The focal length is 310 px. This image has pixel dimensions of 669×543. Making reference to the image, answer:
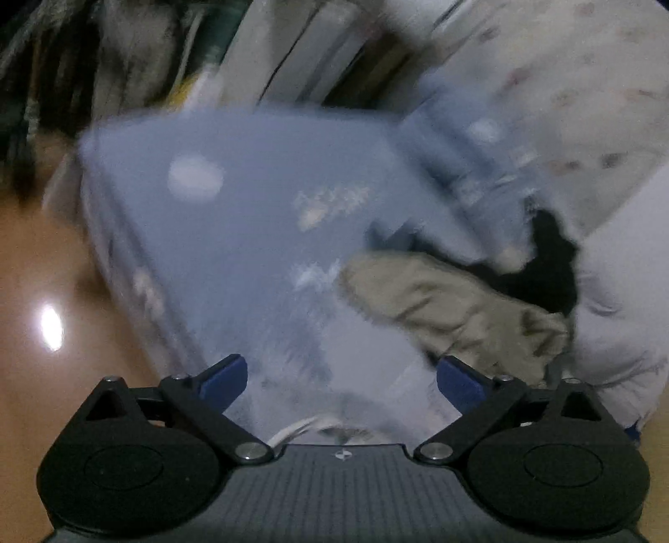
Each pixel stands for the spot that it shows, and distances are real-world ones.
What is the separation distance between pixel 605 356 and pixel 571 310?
0.936 ft

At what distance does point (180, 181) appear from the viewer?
1.277 feet

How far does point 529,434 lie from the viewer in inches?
2.28

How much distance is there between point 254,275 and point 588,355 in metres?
0.959

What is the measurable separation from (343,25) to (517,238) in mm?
852

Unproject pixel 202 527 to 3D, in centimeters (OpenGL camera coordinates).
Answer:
(-2.4, -4.0, -3.6)

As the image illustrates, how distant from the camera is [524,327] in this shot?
1.619ft

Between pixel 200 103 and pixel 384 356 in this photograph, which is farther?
pixel 200 103

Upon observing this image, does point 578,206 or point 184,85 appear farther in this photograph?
point 578,206

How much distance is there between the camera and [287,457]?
0.192ft

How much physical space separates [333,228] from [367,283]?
11.0cm

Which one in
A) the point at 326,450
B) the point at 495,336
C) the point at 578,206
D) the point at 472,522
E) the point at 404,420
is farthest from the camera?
the point at 578,206

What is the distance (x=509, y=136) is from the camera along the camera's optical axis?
78.1 cm

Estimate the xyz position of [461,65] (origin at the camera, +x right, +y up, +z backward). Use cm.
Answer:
(54.2, 101.9, -109.6)

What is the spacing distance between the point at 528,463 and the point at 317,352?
1.109 feet

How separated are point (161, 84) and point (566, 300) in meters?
1.462

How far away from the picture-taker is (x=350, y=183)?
600 mm

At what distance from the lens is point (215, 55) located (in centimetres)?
90.3

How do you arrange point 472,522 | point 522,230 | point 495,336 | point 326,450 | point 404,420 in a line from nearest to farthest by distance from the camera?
point 472,522
point 326,450
point 404,420
point 495,336
point 522,230

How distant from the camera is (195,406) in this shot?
0.077 meters

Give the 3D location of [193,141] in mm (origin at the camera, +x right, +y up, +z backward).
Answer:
(-253, 241, -437)

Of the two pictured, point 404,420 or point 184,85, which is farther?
point 184,85

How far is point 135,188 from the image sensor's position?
0.345 meters
